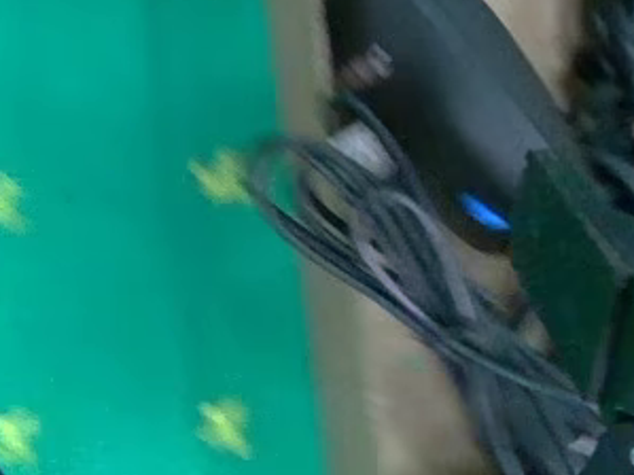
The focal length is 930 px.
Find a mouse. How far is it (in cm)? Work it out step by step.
Position in the image: (425, 51)
Opposite edges: (388, 133), (510, 37)
Span in the image = sqrt((510 - 388)^2 + (133 - 37)^2) = 155 px
True span: about 4.6 cm
Depth = focal length * true span / span in the image = 930 * 4.6 / 155 = 27.6 cm
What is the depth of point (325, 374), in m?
0.29
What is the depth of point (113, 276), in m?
0.27
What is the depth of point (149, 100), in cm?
28.5
